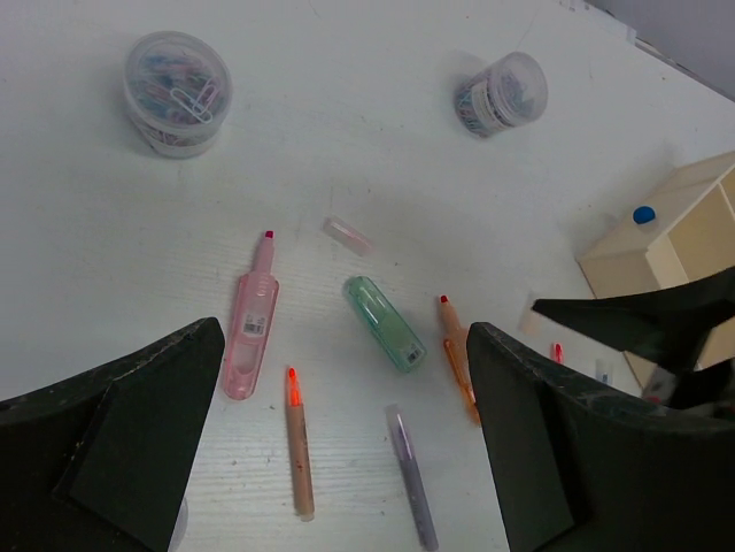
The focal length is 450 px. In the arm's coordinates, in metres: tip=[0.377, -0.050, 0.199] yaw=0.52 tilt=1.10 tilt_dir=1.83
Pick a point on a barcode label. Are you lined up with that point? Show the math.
Barcode label: at (254, 327)
Spot straight below the gripper: (239, 340)
Error right in the picture: about 0.009 m
Error up in the picture: about 0.008 m
Picture right, in the arm's axes = (cos(yaw), sin(yaw)) = (cos(0.52), sin(0.52)) = (0.868, 0.497)
Picture up, in the arm's axes = (-sin(yaw), cos(yaw)) = (-0.497, 0.868)
Move = error right * picture right + error up * picture up = 0.009 * (0.868, 0.497) + 0.008 * (-0.497, 0.868) = (0.004, 0.011) m
Goal = tip + move = (0.377, -0.050) + (0.004, 0.011) = (0.381, -0.039) m
Distance to move = sqrt(0.004^2 + 0.011^2) = 0.012 m
Lined up (within 0.02 m)? 0.012 < 0.02, so yes
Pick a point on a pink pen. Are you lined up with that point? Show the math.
Pink pen: at (258, 286)
Spot straight below the gripper: (239, 340)
Error right in the picture: about 0.011 m
Error up in the picture: about 0.036 m
Picture right, in the arm's axes = (cos(yaw), sin(yaw)) = (cos(0.52), sin(0.52)) = (0.868, 0.497)
Picture up, in the arm's axes = (-sin(yaw), cos(yaw)) = (-0.497, 0.868)
Move = error right * picture right + error up * picture up = 0.011 * (0.868, 0.497) + 0.036 * (-0.497, 0.868) = (-0.008, 0.037) m
Goal = tip + move = (0.377, -0.050) + (-0.008, 0.037) = (0.369, -0.013) m
Distance to move = sqrt((-0.008)^2 + 0.037^2) = 0.038 m
Lined up (within 0.02 m)? 0.038 >= 0.02, so no
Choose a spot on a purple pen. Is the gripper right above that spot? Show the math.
Purple pen: at (399, 431)
Spot straight below the gripper: (239, 340)
Error right in the picture: about 0.130 m
Error up in the picture: about -0.070 m
Picture right, in the arm's axes = (cos(yaw), sin(yaw)) = (cos(0.52), sin(0.52)) = (0.868, 0.497)
Picture up, in the arm's axes = (-sin(yaw), cos(yaw)) = (-0.497, 0.868)
Move = error right * picture right + error up * picture up = 0.130 * (0.868, 0.497) + (-0.070) * (-0.497, 0.868) = (0.148, 0.004) m
Goal = tip + move = (0.377, -0.050) + (0.148, 0.004) = (0.525, -0.046) m
Distance to move = sqrt(0.148^2 + 0.004^2) = 0.148 m
Lined up (within 0.02 m)? 0.148 >= 0.02, so no
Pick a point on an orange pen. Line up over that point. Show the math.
Orange pen: at (455, 339)
Spot straight below the gripper: (239, 340)
Error right in the picture: about 0.177 m
Error up in the picture: about 0.003 m
Picture right, in the arm's axes = (cos(yaw), sin(yaw)) = (cos(0.52), sin(0.52)) = (0.868, 0.497)
Picture up, in the arm's axes = (-sin(yaw), cos(yaw)) = (-0.497, 0.868)
Move = error right * picture right + error up * picture up = 0.177 * (0.868, 0.497) + 0.003 * (-0.497, 0.868) = (0.152, 0.091) m
Goal = tip + move = (0.377, -0.050) + (0.152, 0.091) = (0.529, 0.041) m
Distance to move = sqrt(0.152^2 + 0.091^2) = 0.177 m
Already lined up (within 0.02 m)? 0.177 >= 0.02, so no
